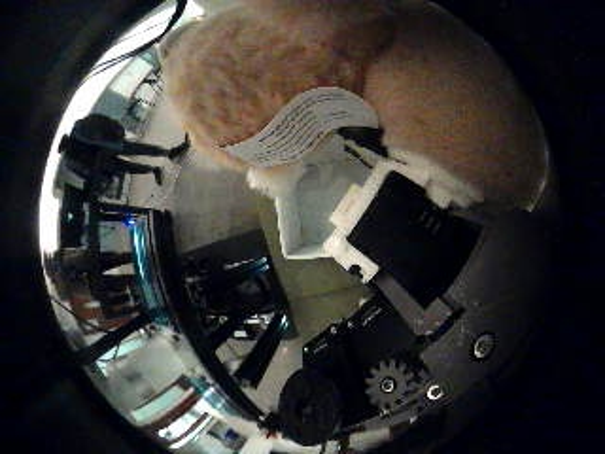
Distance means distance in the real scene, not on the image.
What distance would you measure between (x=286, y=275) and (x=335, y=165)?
0.36 m

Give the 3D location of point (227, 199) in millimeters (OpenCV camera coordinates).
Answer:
(-567, -189, 1058)

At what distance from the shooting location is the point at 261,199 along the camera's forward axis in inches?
18.10

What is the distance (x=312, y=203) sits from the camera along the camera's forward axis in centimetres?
39.2

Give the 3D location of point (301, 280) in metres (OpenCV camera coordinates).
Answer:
(0.008, 0.174, 0.413)

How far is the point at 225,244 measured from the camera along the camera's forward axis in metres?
0.61

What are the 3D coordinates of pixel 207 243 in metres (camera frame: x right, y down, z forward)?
(-0.786, 0.169, 1.086)

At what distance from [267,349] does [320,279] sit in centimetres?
26.6

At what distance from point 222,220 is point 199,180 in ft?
1.63

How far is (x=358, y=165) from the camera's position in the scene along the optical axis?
0.37 m

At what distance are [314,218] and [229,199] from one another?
0.91 meters

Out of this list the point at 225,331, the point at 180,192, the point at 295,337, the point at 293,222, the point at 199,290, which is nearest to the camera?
the point at 199,290

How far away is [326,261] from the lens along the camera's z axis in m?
0.40

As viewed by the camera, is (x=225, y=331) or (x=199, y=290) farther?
(x=225, y=331)

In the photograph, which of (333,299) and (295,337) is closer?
(333,299)

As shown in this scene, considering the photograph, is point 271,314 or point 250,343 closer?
point 271,314

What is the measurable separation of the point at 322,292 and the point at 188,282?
0.35 m

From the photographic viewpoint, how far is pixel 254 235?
1.908ft

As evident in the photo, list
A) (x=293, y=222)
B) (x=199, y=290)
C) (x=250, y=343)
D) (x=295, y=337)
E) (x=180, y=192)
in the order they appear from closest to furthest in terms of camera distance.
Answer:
(x=199, y=290) → (x=293, y=222) → (x=295, y=337) → (x=250, y=343) → (x=180, y=192)

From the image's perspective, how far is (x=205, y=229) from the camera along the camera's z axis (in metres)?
1.09

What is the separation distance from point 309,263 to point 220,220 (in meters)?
0.95

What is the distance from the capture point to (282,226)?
253 mm

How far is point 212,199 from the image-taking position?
3.578 ft
